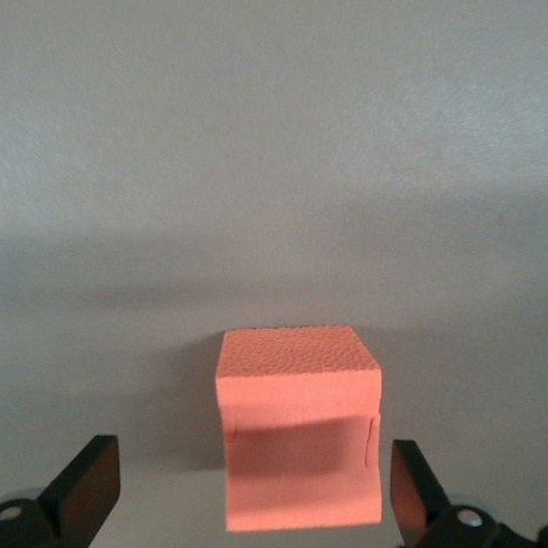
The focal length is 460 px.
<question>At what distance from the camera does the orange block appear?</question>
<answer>16.3 centimeters</answer>
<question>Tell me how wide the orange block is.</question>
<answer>5.6 centimeters</answer>
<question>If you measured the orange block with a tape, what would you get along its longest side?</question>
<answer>8.0 centimeters</answer>
